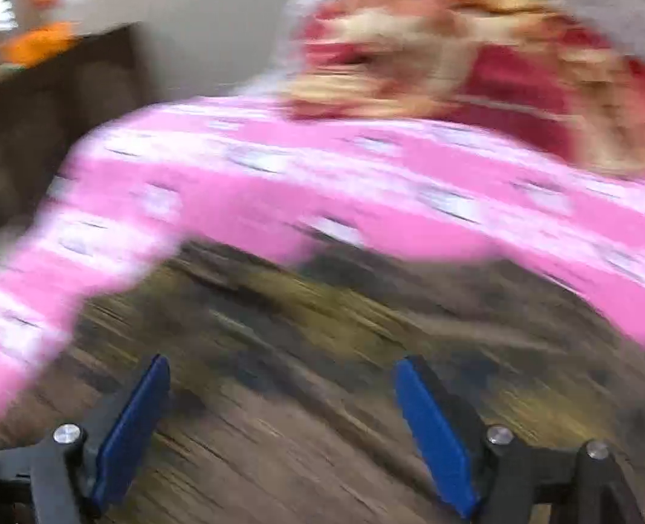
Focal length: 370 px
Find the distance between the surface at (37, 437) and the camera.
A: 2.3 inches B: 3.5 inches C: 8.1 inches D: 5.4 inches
C
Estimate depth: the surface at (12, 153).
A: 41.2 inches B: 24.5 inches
A
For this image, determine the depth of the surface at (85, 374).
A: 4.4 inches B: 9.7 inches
B
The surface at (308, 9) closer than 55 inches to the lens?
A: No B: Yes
B
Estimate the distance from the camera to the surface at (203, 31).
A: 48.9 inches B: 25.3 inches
A
